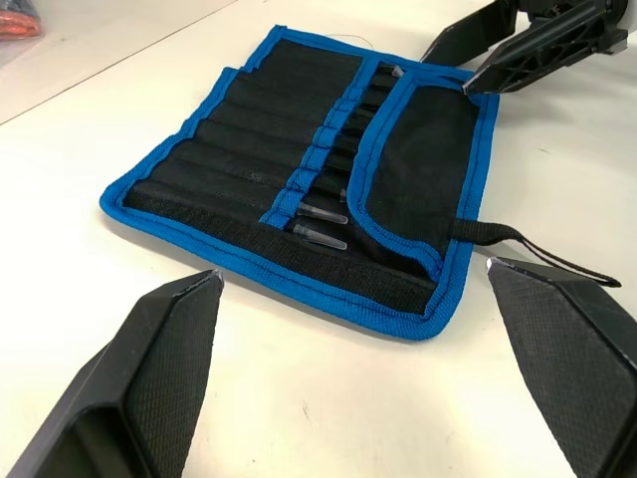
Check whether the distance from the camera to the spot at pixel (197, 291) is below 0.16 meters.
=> Yes.
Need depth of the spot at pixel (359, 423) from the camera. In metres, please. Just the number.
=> 0.135
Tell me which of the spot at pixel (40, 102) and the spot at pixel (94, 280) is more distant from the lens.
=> spot at pixel (40, 102)
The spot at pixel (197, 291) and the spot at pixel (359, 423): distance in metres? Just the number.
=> 0.084
